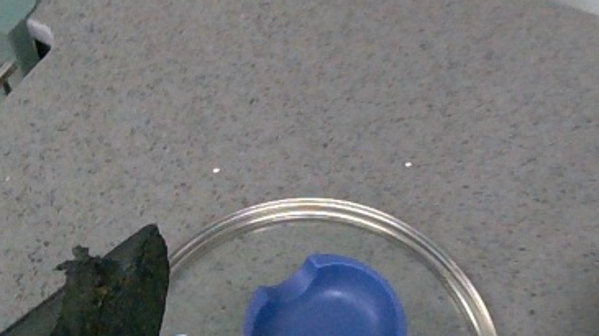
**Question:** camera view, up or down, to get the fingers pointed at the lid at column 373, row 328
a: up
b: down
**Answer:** b

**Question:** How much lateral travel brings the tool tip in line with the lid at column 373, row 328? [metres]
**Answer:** 0.009 m to the left

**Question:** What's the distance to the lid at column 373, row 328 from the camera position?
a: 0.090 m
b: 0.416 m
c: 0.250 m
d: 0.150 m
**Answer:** c

